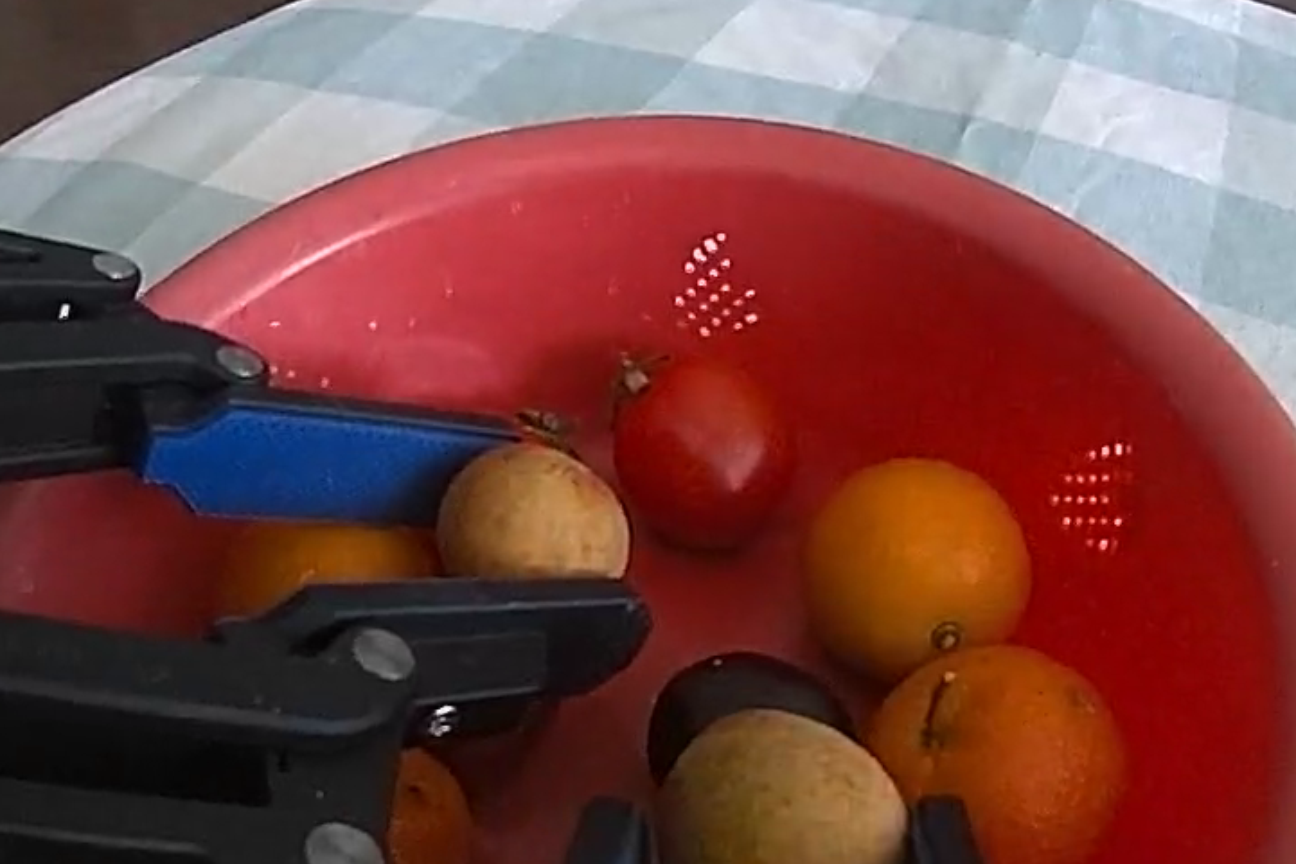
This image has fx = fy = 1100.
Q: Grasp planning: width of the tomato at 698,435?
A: 3.1 cm
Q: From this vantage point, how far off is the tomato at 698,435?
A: 18.4 cm
